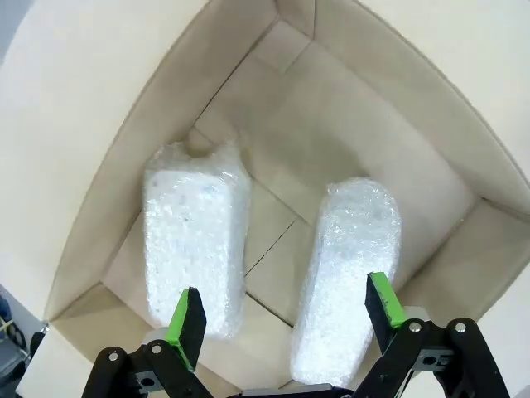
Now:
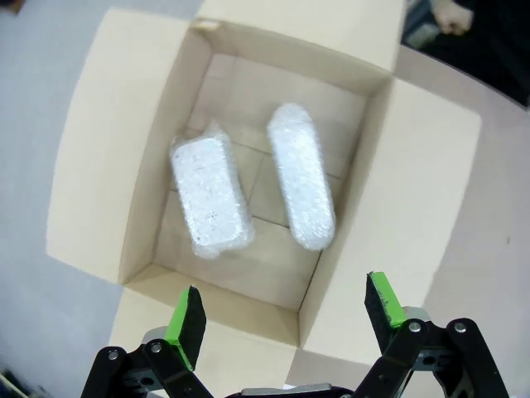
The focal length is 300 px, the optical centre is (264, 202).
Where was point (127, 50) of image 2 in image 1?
out of view
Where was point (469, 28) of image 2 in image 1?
out of view
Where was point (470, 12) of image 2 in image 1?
out of view
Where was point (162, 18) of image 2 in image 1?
out of view
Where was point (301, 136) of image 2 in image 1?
[371, 257]
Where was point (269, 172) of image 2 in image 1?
[293, 246]
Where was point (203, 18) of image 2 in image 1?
out of view
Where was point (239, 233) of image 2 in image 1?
[216, 329]
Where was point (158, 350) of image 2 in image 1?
on the gripper
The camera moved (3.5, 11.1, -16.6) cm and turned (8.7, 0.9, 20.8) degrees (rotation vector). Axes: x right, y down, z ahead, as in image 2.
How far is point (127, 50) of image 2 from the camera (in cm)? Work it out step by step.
In image 1: out of view, so can't triangulate
Estimated depth ≈ 31.3 cm
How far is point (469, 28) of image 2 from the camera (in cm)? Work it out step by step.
In image 1: out of view, so can't triangulate
Estimated depth ≈ 41.7 cm
